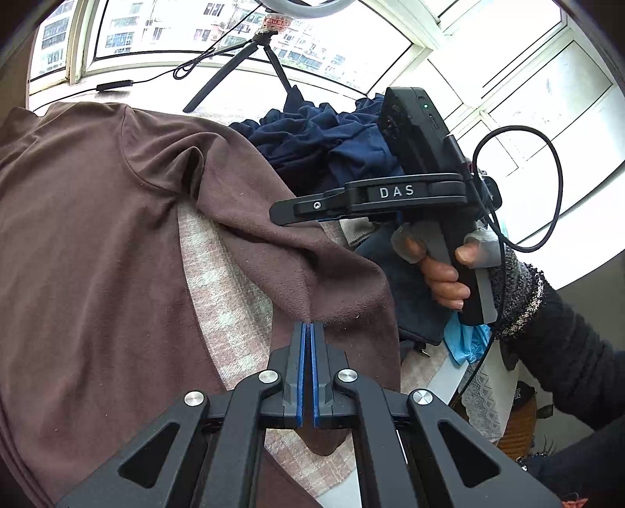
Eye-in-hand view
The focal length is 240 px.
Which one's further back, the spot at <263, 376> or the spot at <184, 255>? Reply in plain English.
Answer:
The spot at <184, 255> is deeper.
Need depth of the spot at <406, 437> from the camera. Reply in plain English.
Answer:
0.060 metres, roughly.
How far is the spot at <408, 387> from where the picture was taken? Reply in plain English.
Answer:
It's about 0.263 metres away.
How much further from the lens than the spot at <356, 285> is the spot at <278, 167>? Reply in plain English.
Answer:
Something like 0.101 metres.
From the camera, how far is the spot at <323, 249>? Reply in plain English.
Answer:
Somewhere near 0.164 metres.
